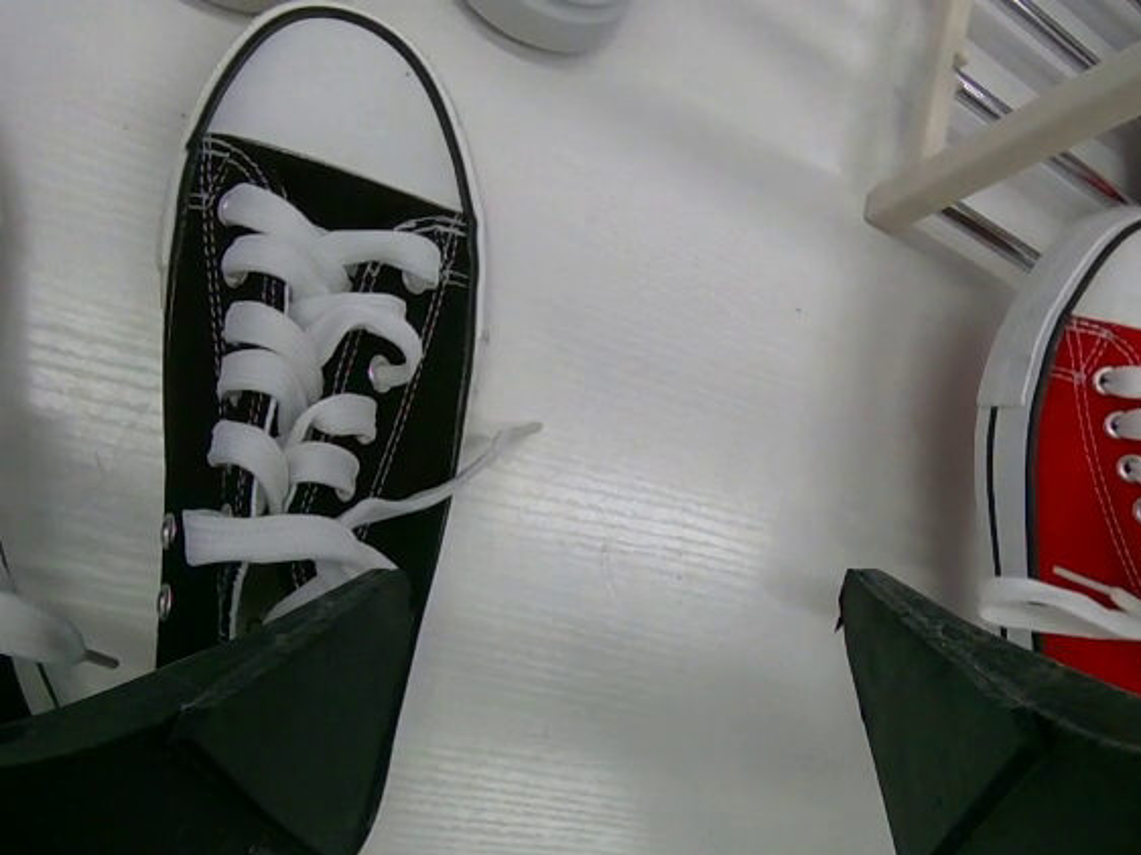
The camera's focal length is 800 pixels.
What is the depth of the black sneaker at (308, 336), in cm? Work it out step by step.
Physical size ~ 8.1 cm
Edges: (166, 335), (475, 338)
Apparent size = sqrt((475 - 166)**2 + (338 - 335)**2) = 309 px
Depth = focal length * physical size / apparent size = 800 * 8.1 / 309 = 21.0 cm
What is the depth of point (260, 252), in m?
0.184
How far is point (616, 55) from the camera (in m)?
0.295
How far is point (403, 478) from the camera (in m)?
0.216
